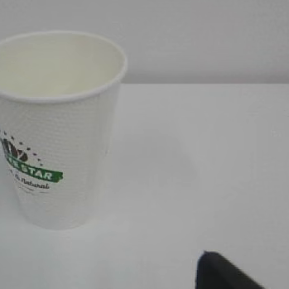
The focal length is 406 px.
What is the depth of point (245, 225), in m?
0.29
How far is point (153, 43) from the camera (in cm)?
44.6
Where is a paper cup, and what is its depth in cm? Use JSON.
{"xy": [51, 128], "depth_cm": 22.0}
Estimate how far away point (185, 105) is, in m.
0.42
